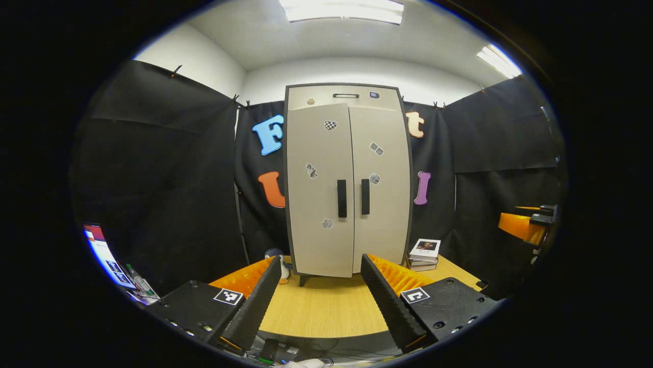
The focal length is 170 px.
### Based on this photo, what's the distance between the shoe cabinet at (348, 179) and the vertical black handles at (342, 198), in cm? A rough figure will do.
Close to 8 centimeters.

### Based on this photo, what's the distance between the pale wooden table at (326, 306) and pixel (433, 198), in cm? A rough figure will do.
Close to 118 centimeters.

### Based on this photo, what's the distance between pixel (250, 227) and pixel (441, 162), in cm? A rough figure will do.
Close to 168 centimeters.

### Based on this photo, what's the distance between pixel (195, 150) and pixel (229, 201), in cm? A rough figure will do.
Close to 49 centimeters.

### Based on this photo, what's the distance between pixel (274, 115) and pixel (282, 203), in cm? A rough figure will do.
Close to 80 centimeters.

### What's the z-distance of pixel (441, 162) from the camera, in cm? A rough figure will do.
Maybe 111 centimeters.

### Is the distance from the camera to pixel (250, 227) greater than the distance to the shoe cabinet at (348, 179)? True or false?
true

